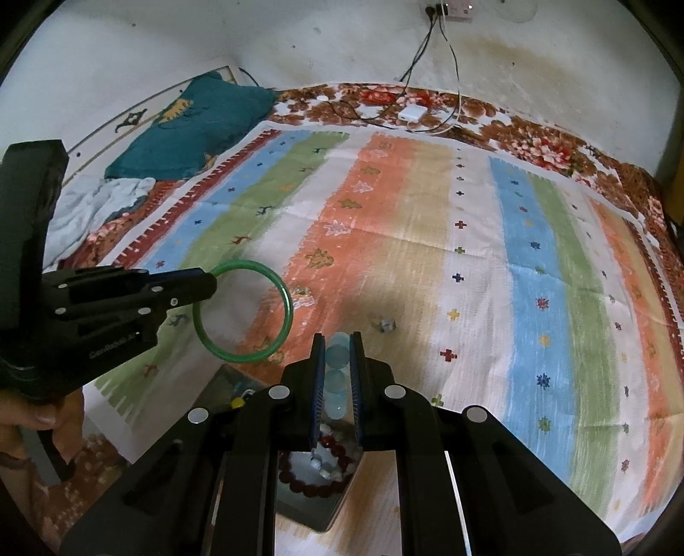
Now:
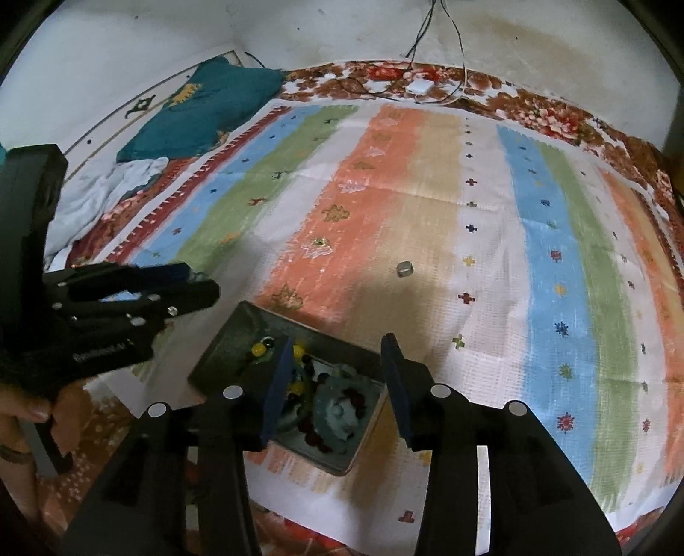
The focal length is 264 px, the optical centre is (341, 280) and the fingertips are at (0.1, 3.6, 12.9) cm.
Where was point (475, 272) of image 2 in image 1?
[459, 327]
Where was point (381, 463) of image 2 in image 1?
[360, 511]
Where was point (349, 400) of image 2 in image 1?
[330, 451]
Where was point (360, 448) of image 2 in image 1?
[344, 499]
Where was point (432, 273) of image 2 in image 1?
[415, 328]
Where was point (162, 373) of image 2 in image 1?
[146, 417]
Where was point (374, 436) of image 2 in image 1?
[357, 487]
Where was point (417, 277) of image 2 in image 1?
[399, 333]
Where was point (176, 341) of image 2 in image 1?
[158, 389]
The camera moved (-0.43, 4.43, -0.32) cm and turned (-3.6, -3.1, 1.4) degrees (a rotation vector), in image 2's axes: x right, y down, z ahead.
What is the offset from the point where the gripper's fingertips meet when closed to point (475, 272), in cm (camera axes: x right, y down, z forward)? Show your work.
Match in image 1: (459, 327)
Lens distortion: too large to triangulate
Depth by eye ~ 29.0 cm
Right of the camera ~ 16.3 cm
Down from the camera ~ -0.9 cm
From the fingertips = (right, down, depth) - fingertips = (16.3, -0.9, 29.0) - (0.1, 3.6, 12.9) = (16.2, -4.5, 16.1) cm
Is that point where the fingertips would close? no
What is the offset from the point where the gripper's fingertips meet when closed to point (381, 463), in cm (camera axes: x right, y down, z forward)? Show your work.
Match in image 1: (360, 511)
Lens distortion: too large to triangulate
Depth by eye ~ 17.9 cm
Right of the camera ~ 3.4 cm
Down from the camera ~ 15.3 cm
From the fingertips = (right, down, depth) - fingertips = (3.4, 15.3, 17.9) - (0.1, 3.6, 12.9) = (3.3, 11.7, 5.0) cm
Is that point where the fingertips would close? no
